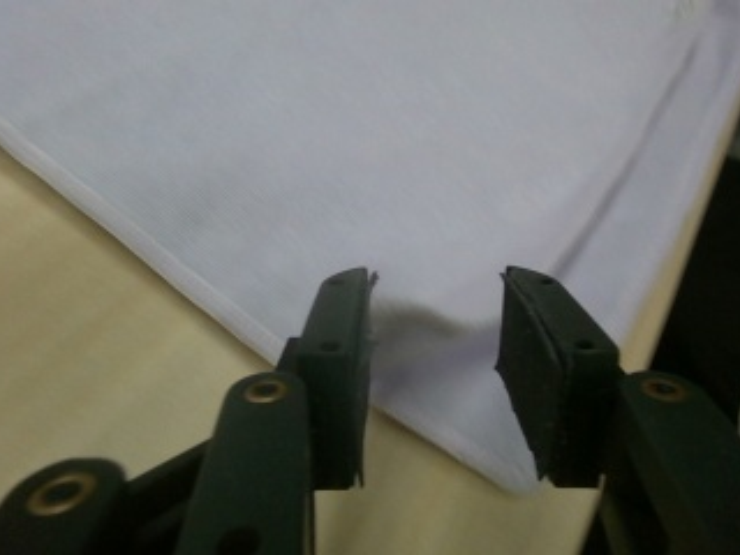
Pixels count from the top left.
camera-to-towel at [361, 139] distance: 21 centimeters.
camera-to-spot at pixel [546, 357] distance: 8 centimeters.
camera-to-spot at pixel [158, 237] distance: 17 centimeters.
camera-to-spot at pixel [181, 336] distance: 16 centimeters.
